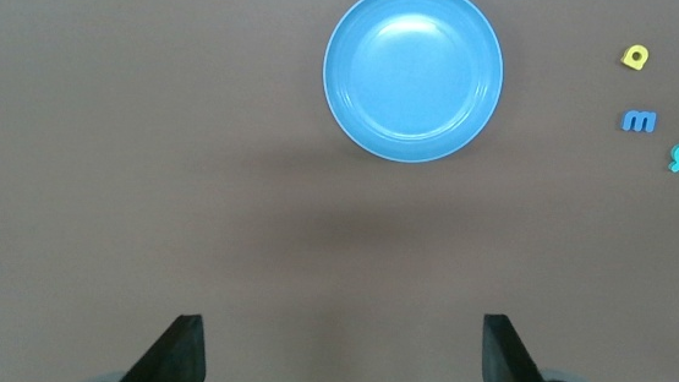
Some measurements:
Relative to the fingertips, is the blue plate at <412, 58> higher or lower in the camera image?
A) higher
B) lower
A) higher
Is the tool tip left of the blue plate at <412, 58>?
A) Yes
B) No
A) Yes
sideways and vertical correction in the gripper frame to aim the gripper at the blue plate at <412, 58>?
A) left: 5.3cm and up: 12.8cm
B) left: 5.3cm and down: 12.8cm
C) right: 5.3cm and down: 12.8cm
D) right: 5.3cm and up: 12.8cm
D) right: 5.3cm and up: 12.8cm
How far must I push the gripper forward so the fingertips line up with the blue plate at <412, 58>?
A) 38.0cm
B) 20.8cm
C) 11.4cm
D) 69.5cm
A) 38.0cm
